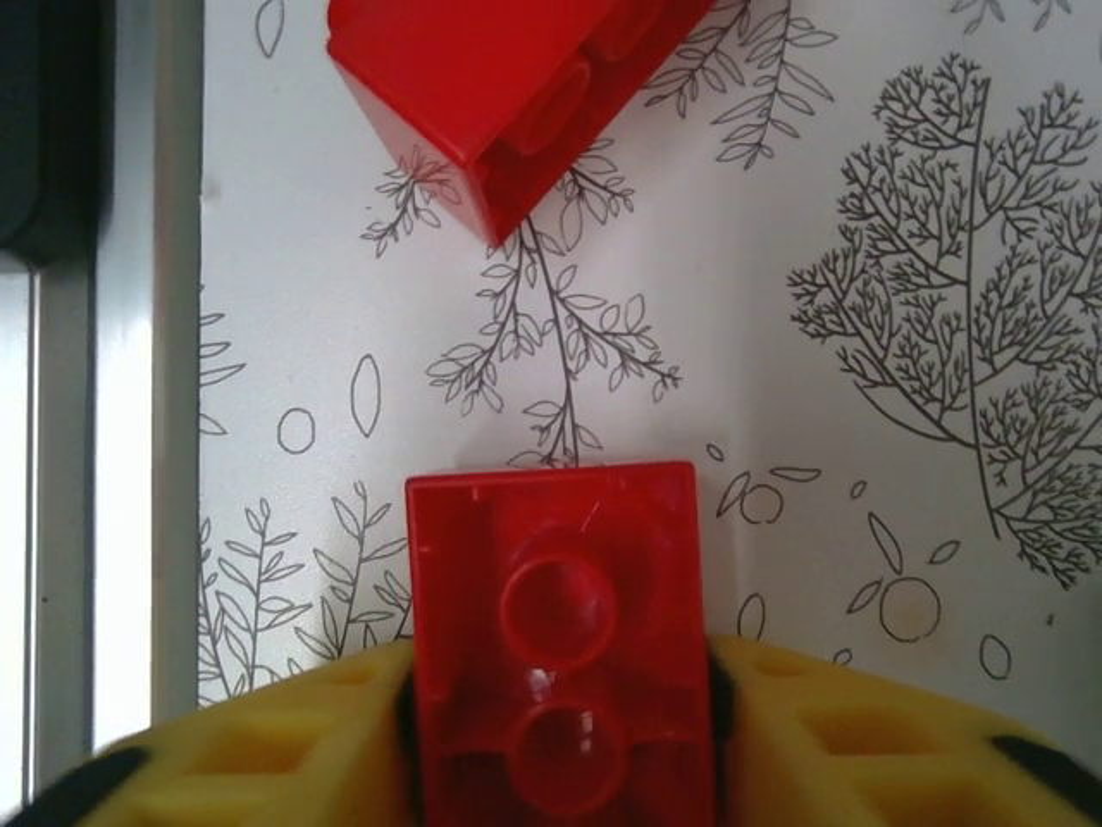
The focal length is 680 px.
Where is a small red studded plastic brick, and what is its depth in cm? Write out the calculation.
Pixel: (555, 569)
Opposite edges: (415, 660), (707, 642)
Span in the image = sqrt((707 - 415)**2 + (660 - 642)**2) = 293 px
True span ~ 3.4 cm
Distance = focal length * true span / span in the image = 680 * 3.4 / 293 = 7.9 cm
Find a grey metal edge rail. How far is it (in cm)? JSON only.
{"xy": [130, 431], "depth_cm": 9.6}
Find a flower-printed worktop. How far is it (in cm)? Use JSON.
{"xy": [827, 517], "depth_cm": 9.5}
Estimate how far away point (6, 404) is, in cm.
9.7
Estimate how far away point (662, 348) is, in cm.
9.6
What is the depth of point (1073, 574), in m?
0.094
